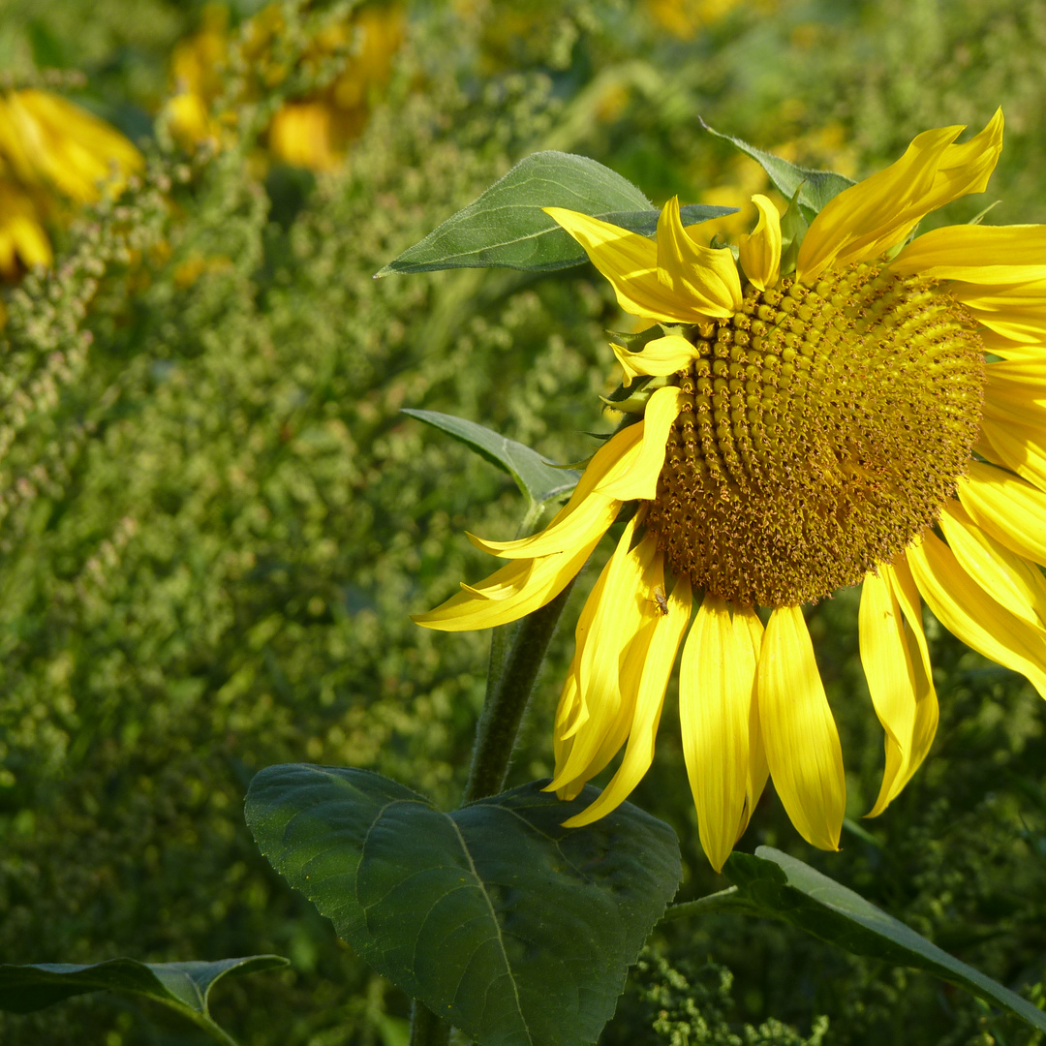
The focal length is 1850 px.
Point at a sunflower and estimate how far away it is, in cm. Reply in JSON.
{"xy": [848, 481], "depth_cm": 45.8}
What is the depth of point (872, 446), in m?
0.452
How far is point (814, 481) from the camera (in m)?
0.451
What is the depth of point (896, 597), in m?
0.487
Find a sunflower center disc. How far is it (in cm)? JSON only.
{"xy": [816, 436], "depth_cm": 44.6}
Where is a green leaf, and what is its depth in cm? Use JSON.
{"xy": [526, 224], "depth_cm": 40.3}
